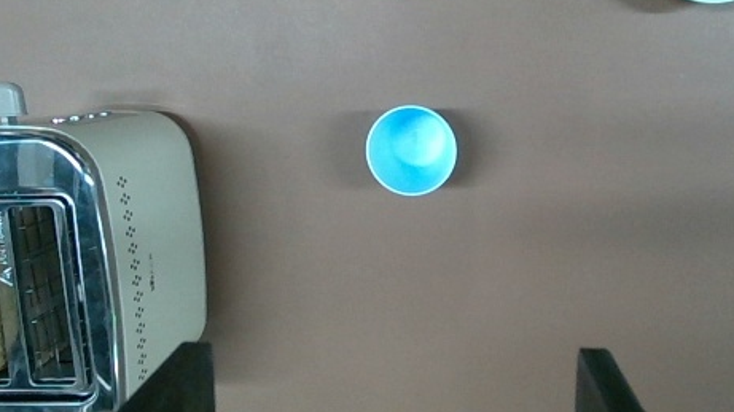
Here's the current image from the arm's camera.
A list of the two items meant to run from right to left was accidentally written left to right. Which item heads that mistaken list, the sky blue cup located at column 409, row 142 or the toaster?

The toaster

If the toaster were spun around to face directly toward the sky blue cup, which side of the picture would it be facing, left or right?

Right

